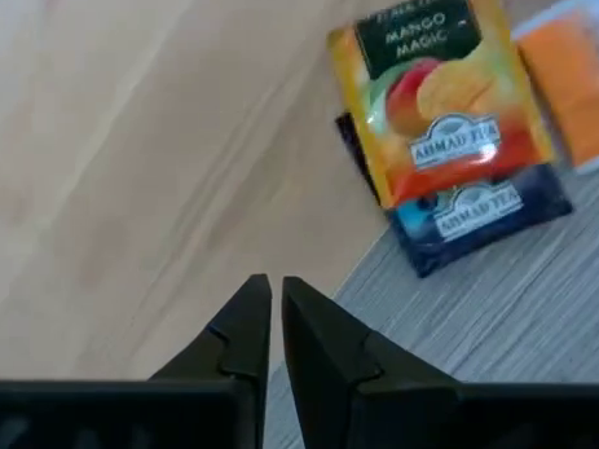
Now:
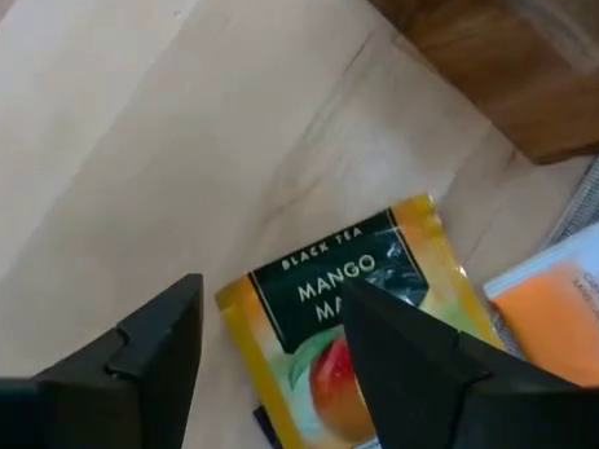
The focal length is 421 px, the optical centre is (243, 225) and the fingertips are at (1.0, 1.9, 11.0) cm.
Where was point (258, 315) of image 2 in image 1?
[354, 53]
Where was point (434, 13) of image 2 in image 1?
out of view
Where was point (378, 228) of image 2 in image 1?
out of view
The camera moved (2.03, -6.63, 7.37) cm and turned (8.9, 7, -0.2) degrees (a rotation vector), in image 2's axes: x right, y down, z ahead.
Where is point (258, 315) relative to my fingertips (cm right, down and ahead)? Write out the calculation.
Match in image 1: (354, 53)
Lens distortion: small
With the camera's turn undone = (354, 53) rotated by (-8.9, -7, 0.2) degrees = (297, 129)
Parallax in y = 129 - 315 = -186 px
Pixels from centre = 129 - 225 = -96 px
Depth = (focal length · move down - pixels from centre · move ahead) / parallax = (421 · (-6.63) - (-96) · 7.37) / (-186) = (-2791.23 - (-707.52)) / (-186) = -2083.71 / (-186) = 11.2 cm
Right of the camera = (x - centre x) · depth / focal length = (258 - 243) · 11.2 / 421 = 0.4 cm
Down from the camera = (y - centre y) · depth / focal length = (315 - 225) · 11.2 / 421 = 2.4 cm
Offset = (right, down, depth) - fingertips = (0.4, 2.4, 11.2) - (1.0, 1.9, 11.0) = (-0.6, 0.5, 0.2) cm
Would closing now pinch that exact spot? yes
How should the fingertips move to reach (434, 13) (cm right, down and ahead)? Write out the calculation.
Match in image 1: out of view, so can't triangulate
Estimated depth ≈ 10.6 cm
Right of the camera = (x - centre x) · depth / focal length = (434 - 243) · 10.6 / 421 = 4.8 cm
Down from the camera = (y - centre y) · depth / focal length = (13 - 225) · 10.6 / 421 = -5.3 cm
Offset = (right, down, depth) - fingertips = (4.8, -5.3, 10.6) - (1.0, 1.9, 11.0) = (3.8, -7.2, -0.4) cm
Would closing now pinch that exact spot? no
